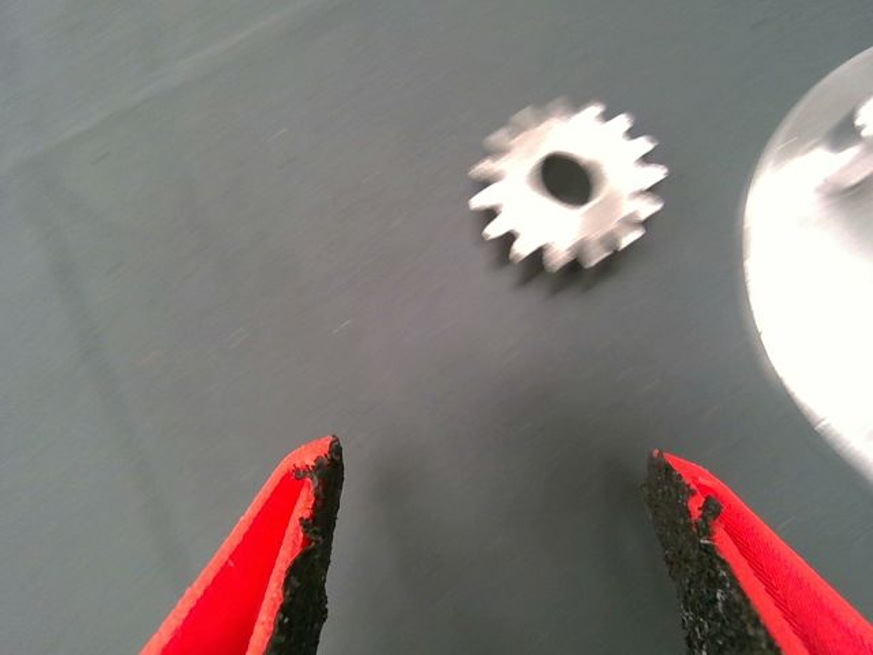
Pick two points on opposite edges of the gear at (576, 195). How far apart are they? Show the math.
Actual span ≈ 3.9 cm
Opposite edges: (508, 127), (625, 245)
Apparent span = sqrt((625 - 508)^2 + (245 - 127)^2) = 166 px
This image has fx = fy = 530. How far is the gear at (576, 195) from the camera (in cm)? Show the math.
Distance from the camera = focal length * actual span / apparent span = 530 * 3.9 / 166 = 12.5 cm
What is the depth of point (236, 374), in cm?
14.1
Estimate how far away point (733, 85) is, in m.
0.146
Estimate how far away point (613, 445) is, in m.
0.130
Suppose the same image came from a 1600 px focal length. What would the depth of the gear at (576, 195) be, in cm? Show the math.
Distance from the camera = focal length * actual span / apparent span = 1600 * 3.9 / 166 = 37.6 cm
